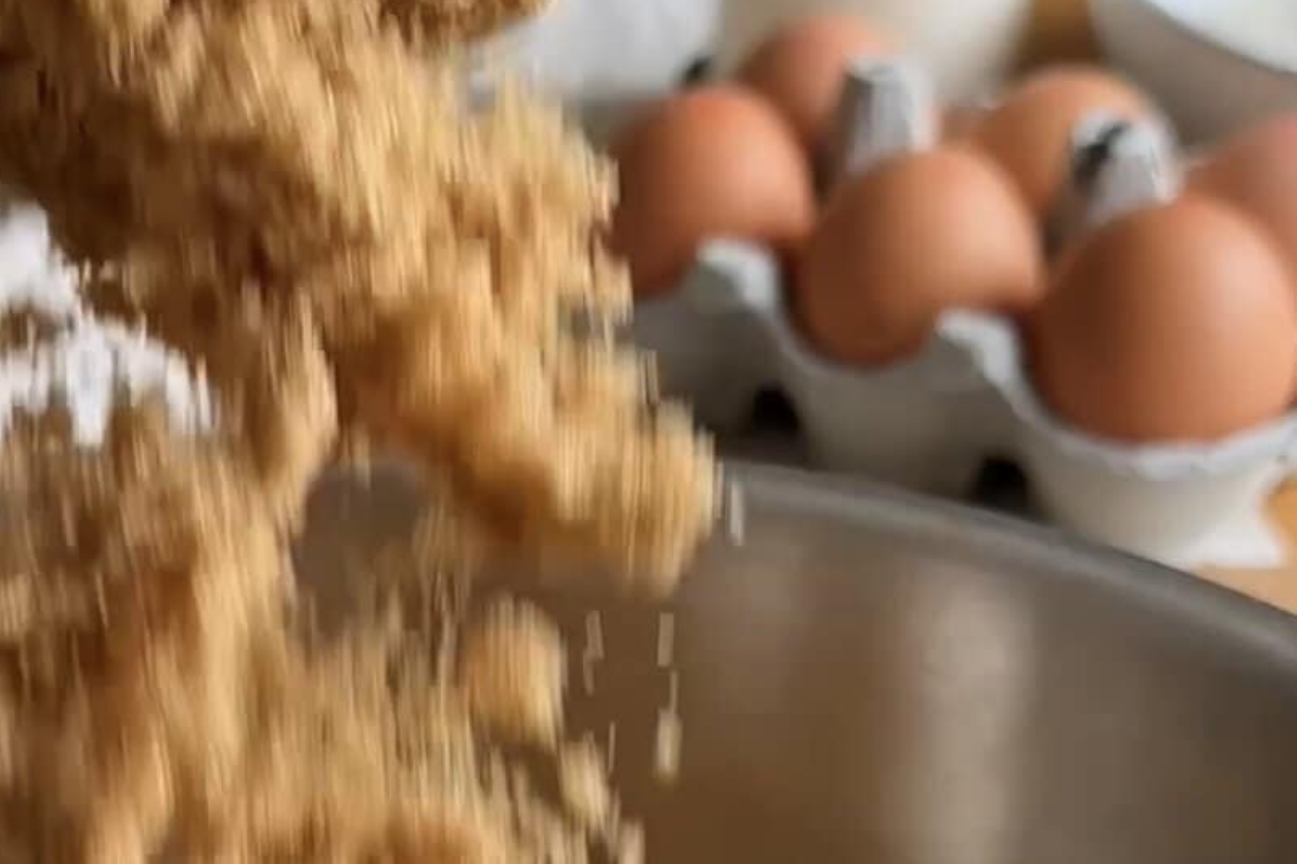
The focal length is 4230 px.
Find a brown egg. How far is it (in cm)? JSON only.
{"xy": [915, 255], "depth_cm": 77.3}
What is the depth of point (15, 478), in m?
0.56
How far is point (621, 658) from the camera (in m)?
0.72
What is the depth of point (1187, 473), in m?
0.76
